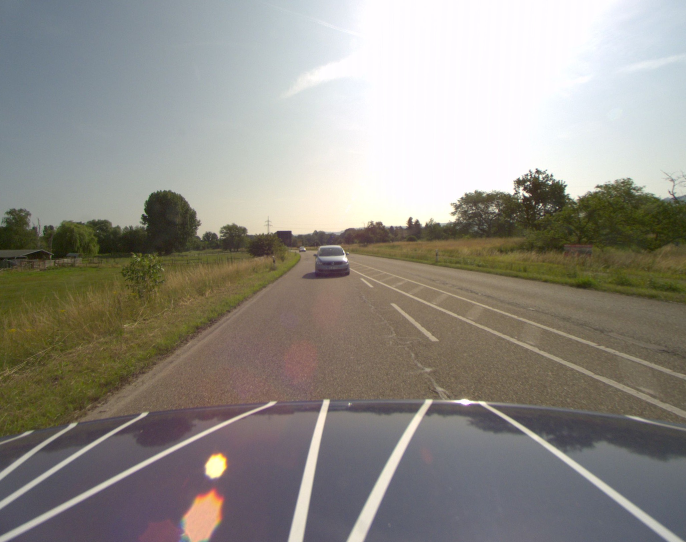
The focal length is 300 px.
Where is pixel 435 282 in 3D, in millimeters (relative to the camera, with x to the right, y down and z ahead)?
(3678, 449, 12503)

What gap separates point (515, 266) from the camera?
615 inches

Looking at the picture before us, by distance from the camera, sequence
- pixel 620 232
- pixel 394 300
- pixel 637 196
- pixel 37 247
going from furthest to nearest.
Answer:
pixel 37 247 > pixel 637 196 > pixel 620 232 > pixel 394 300

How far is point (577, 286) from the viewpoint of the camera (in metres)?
9.54

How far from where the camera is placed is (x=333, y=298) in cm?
970

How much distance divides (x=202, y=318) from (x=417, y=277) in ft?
33.6

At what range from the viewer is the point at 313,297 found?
9.82 meters

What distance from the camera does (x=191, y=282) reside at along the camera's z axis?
35.9 feet

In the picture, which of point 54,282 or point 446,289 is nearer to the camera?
point 446,289

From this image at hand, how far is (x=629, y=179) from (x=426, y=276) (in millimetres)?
42699

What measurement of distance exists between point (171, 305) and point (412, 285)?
8.41 meters

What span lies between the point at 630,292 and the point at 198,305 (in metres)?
12.3

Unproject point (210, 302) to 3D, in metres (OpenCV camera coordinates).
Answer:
(-4.32, 1.03, 9.66)

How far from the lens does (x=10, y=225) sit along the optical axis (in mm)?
70026

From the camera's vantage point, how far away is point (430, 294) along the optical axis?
32.1 ft

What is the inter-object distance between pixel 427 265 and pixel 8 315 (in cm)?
2481

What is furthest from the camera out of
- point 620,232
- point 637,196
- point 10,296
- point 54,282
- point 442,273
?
point 637,196

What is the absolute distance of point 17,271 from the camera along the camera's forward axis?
49.1m

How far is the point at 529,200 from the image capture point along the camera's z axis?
120 ft

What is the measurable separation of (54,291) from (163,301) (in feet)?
84.6

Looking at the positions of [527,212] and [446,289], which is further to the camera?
[527,212]

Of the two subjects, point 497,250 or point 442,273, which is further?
point 497,250

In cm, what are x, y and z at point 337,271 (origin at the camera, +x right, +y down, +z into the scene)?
(-35, 4, 1617)
